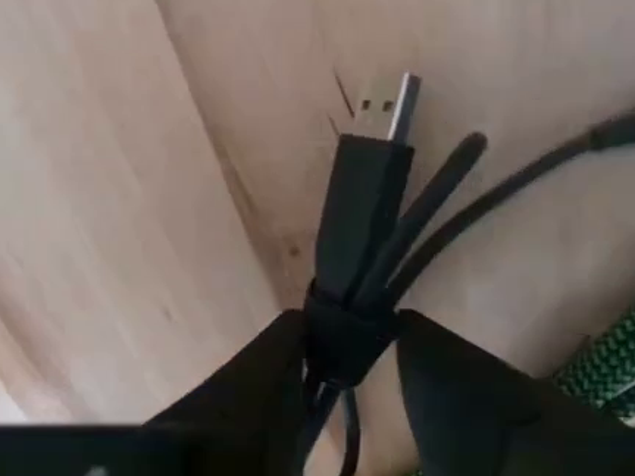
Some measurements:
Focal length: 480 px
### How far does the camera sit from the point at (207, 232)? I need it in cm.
About 11.5 cm.

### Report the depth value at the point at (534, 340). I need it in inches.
About 4.6 in.

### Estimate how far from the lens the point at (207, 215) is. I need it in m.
About 0.113 m.

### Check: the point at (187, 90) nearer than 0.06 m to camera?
No.

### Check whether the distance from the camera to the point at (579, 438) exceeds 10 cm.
No.

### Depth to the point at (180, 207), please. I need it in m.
About 0.113 m.

